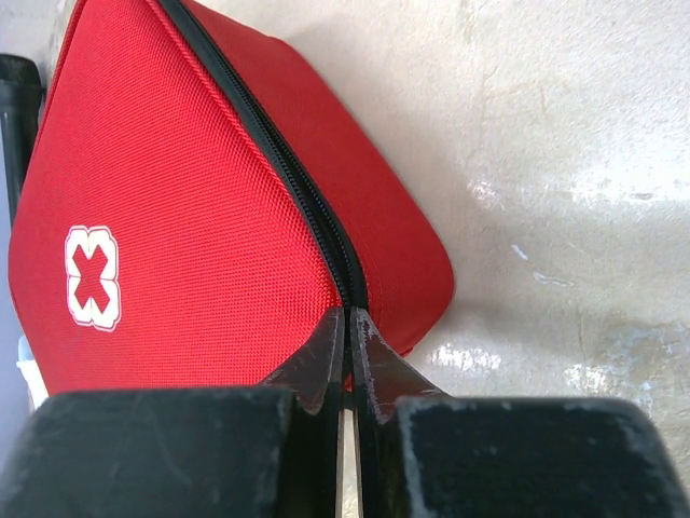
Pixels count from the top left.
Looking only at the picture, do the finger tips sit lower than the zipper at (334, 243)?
Yes.
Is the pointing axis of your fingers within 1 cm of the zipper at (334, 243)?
No.
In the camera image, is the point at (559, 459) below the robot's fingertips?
Yes.
